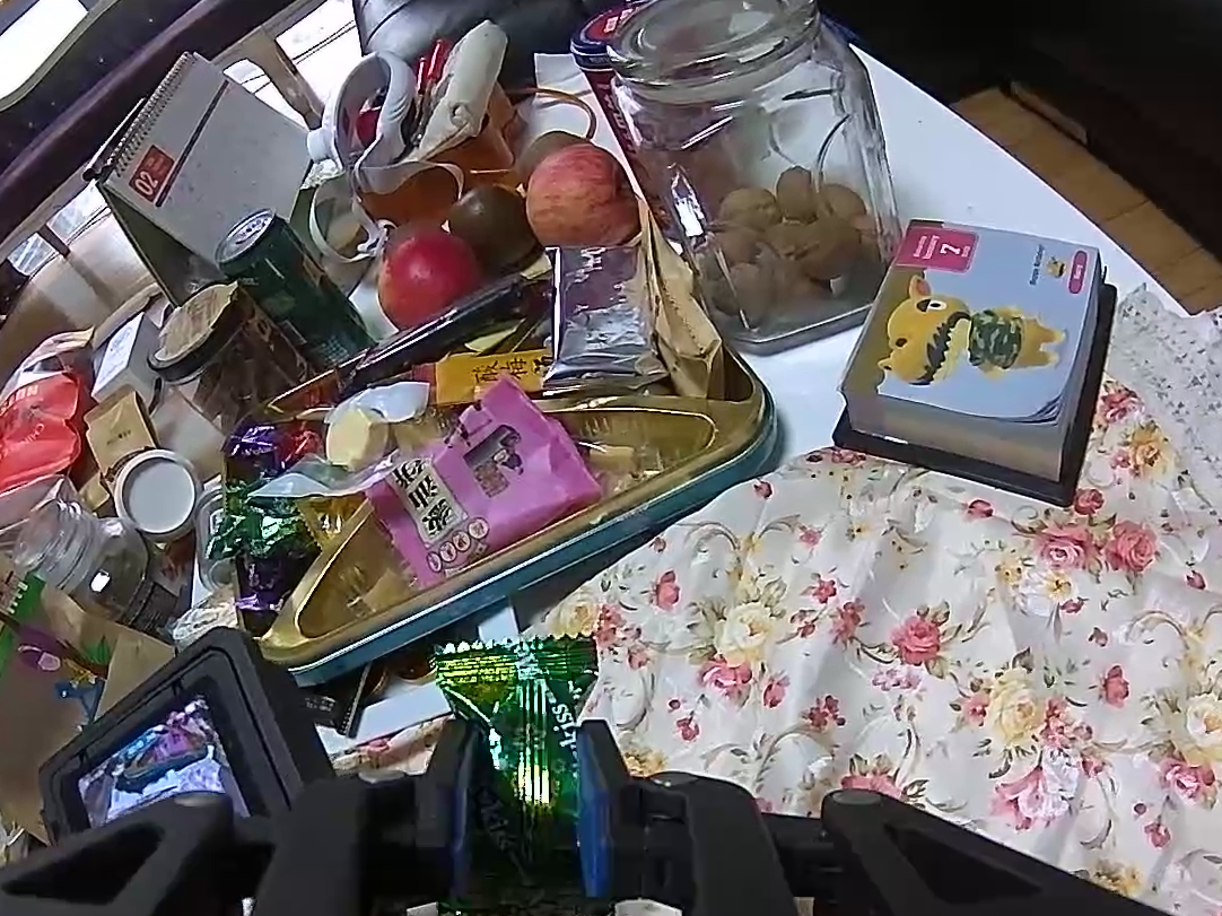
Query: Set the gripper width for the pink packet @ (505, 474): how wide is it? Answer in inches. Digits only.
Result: 2.4
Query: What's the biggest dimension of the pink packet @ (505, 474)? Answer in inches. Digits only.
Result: 4.0
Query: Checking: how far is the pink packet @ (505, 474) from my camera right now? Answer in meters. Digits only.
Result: 0.404
